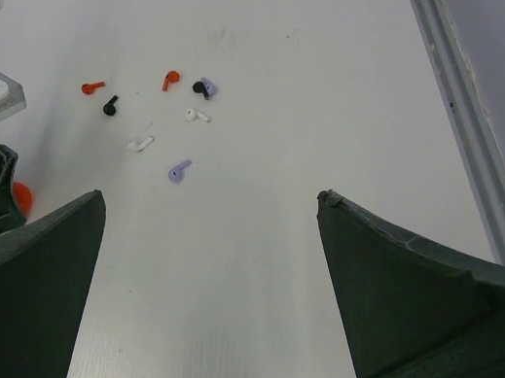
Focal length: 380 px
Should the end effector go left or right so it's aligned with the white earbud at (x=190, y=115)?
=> Left
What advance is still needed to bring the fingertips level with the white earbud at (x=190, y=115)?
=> Approximately 0.260 m
